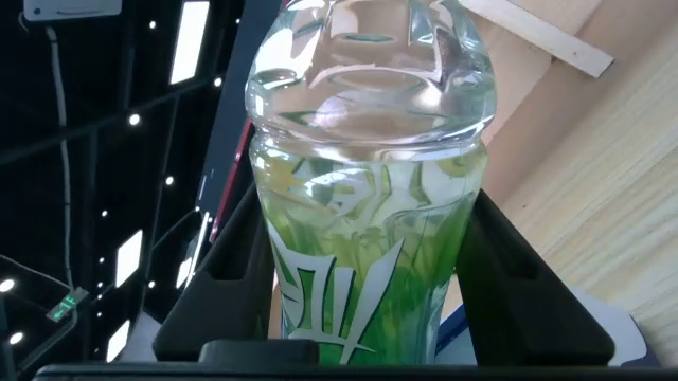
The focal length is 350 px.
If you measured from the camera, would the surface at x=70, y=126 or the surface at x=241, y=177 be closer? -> surface at x=241, y=177
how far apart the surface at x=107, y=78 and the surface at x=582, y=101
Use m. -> 3.25
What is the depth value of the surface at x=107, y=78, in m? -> 2.70
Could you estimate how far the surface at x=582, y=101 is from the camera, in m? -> 0.30
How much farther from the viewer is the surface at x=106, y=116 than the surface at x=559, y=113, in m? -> 2.53
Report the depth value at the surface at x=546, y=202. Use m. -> 0.29
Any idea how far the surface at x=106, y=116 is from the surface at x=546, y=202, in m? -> 3.39
